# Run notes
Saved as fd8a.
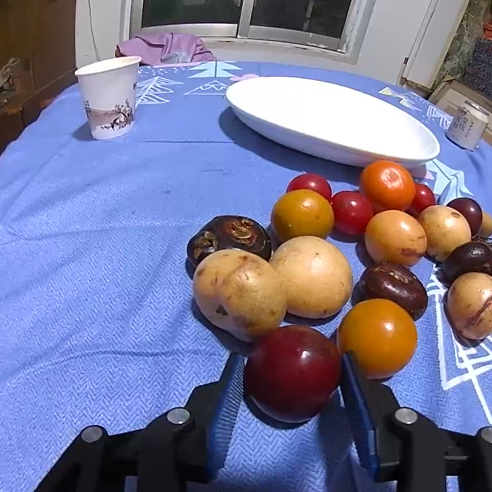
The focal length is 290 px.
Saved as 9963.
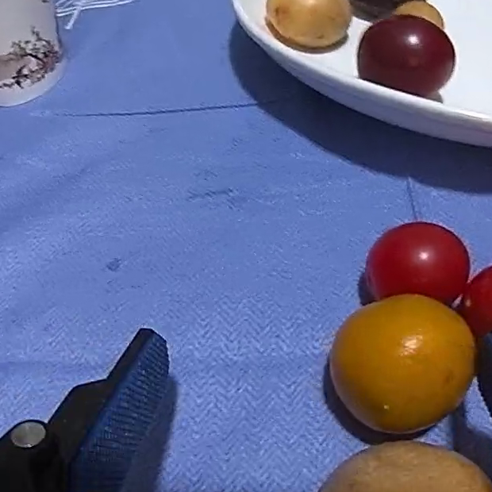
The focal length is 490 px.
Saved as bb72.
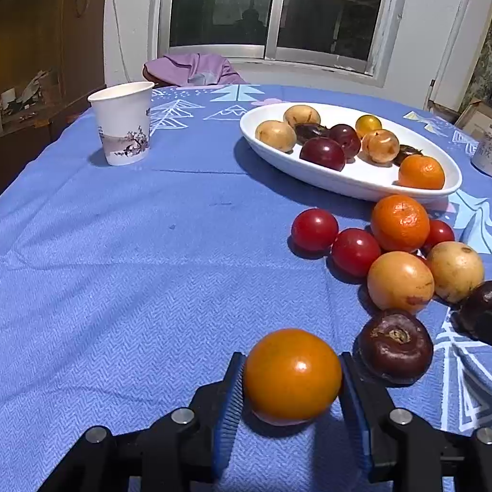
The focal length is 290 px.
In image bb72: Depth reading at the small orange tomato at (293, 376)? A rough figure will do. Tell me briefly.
About 0.09 m from the camera.
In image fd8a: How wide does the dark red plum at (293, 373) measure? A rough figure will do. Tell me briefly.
Maybe 0.03 m.
